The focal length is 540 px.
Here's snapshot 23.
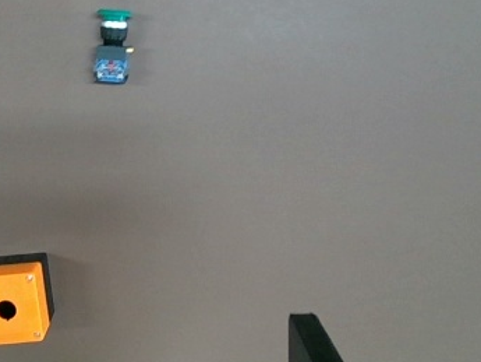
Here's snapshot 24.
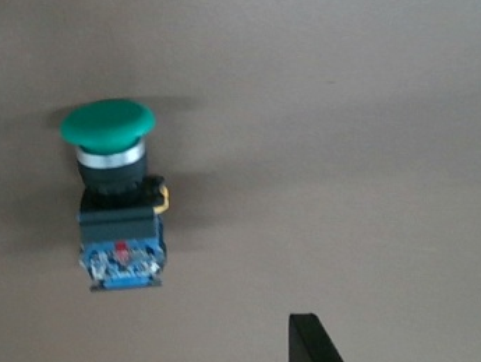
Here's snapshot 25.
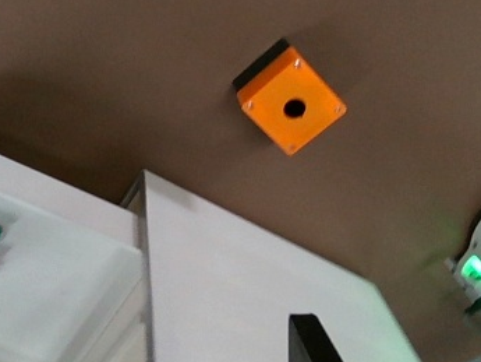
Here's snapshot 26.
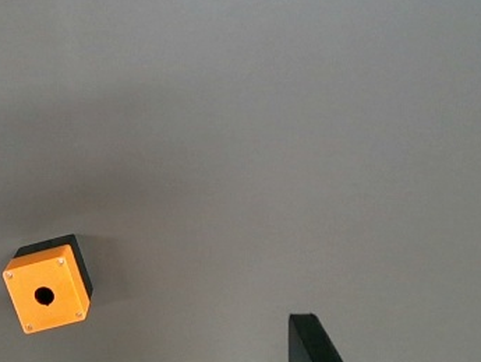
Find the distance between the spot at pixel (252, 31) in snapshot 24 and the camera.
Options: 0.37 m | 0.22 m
0.22 m
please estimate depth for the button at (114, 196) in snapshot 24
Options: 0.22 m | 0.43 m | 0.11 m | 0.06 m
0.22 m
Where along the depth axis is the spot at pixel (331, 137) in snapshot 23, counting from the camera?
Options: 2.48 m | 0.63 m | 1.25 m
0.63 m
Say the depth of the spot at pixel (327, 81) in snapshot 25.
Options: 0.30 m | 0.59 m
0.59 m
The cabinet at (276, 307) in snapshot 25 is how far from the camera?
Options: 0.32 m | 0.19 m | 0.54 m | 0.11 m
0.54 m
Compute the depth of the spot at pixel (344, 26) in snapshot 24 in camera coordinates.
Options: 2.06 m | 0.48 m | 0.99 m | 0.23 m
0.23 m
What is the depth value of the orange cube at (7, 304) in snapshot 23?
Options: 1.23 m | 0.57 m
0.57 m
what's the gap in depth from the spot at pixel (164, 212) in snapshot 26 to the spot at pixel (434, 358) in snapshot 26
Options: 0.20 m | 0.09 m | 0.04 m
0.09 m
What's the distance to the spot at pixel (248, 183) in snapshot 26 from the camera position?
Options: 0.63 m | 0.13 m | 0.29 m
0.63 m
